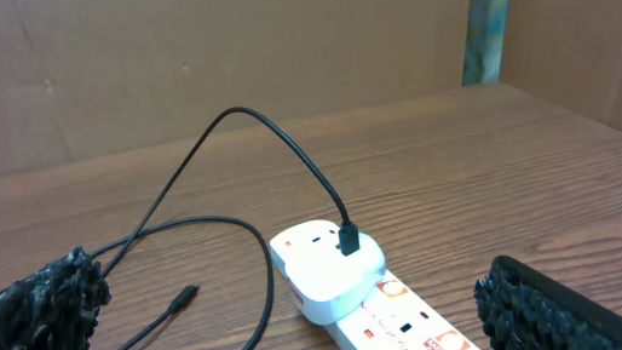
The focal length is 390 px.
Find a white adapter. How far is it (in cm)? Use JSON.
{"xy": [332, 277], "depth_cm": 26.4}
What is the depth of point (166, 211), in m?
0.45
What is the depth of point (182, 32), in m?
0.56
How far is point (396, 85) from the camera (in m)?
0.68
